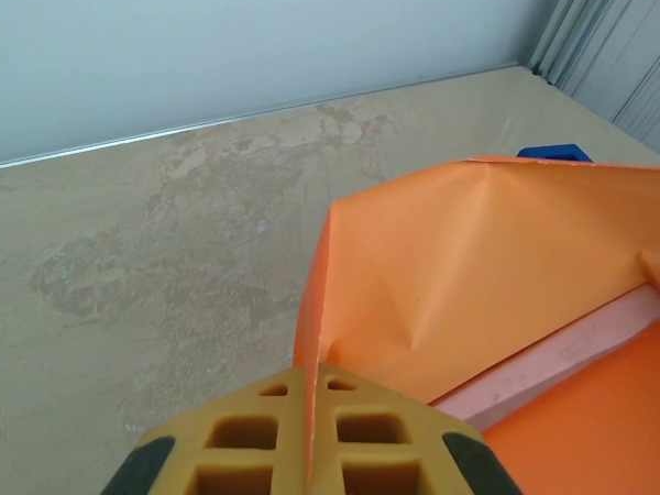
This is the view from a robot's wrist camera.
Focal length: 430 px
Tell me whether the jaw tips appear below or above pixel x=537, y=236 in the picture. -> The jaw tips appear below pixel x=537, y=236 in the picture.
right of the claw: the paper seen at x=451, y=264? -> yes
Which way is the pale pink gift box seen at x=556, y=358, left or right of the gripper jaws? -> Going by the photo, right.
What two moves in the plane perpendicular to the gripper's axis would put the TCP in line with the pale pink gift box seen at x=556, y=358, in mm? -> The in-plane displacement from the gripper axis to the pale pink gift box seen at x=556, y=358 amounts to 76 mm right and 20 mm down.
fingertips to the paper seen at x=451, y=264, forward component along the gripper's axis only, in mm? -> Something like 26 mm.
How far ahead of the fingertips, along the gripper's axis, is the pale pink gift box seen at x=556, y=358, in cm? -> The pale pink gift box seen at x=556, y=358: 3.0 cm.
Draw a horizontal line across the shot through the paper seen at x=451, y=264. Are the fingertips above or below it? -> The fingertips appear below the paper seen at x=451, y=264 in the shot.
